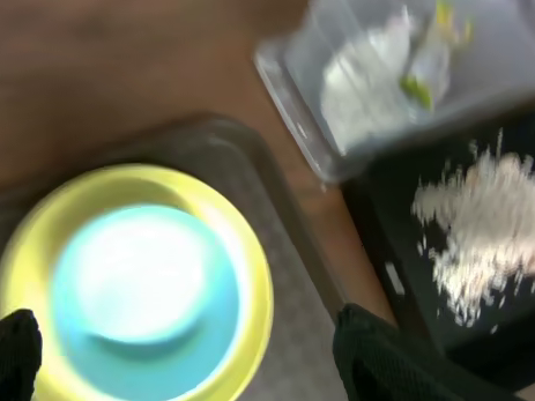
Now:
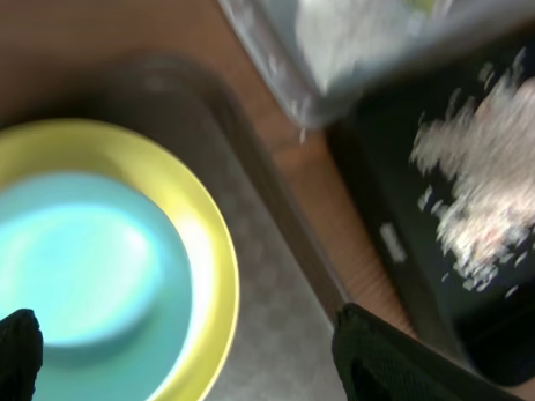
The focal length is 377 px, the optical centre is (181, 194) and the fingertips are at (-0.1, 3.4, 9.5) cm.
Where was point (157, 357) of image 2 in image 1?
[203, 358]
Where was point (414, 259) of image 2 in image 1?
[411, 292]
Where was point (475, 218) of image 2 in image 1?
[464, 265]
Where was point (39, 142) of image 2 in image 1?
[123, 181]
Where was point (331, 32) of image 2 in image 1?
[348, 108]
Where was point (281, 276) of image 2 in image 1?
[303, 300]
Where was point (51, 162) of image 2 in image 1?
[130, 196]
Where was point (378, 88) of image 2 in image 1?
[386, 154]
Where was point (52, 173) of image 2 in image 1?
[131, 205]
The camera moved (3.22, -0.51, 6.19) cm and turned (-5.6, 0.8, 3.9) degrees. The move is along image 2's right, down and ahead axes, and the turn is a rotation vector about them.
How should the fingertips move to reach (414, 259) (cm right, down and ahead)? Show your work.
Match in image 1: (411, 292)
Lens distortion: small
With the camera's turn undone = (411, 292) rotated by (5.6, -0.8, -3.9) degrees = (404, 238)
Parallax in y = 238 - 259 = -21 px
Pixels from centre = 238 - 194 = 44 px
Depth = (focal length * move down - pixels from centre * move ahead) / parallax = (377 * (-0.51) - 44 * 6.19) / (-21) = (-192.27 - 272.36) / (-21) = -464.63 / (-21) = 22.1 cm
Right of the camera = (x - centre x) * depth / focal length = (414 - 181) * 22.1 / 377 = 13.7 cm
Down from the camera = (y - centre y) * depth / focal length = (259 - 194) * 22.1 / 377 = 3.8 cm
From the fingertips = (right, down, depth) - fingertips = (13.7, 3.8, 22.1) - (-0.1, 3.4, 9.5) = (13.8, 0.4, 12.6) cm
Would the fingertips close on that exact spot? no
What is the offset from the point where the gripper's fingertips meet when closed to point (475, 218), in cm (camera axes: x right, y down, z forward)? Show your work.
Match in image 1: (464, 265)
Lens distortion: small
With the camera's turn undone = (464, 265) rotated by (5.6, -0.8, -3.9) degrees = (456, 208)
Parallax in x = 456 - 475 = -19 px
Pixels from centre = 456 - 181 = 275 px
Depth = (focal length * move right - pixels from centre * move ahead) / parallax = (377 * 3.22 - 275 * 6.19) / (-19) = (1213.94 - 1702.25) / (-19) = -488.31 / (-19) = 25.7 cm
Right of the camera: about 20.3 cm
Down from the camera: about 1.7 cm
From the fingertips = (right, down, depth) - fingertips = (20.3, 1.7, 25.7) - (-0.1, 3.4, 9.5) = (20.4, -1.7, 16.2) cm
Would the fingertips close on that exact spot? no
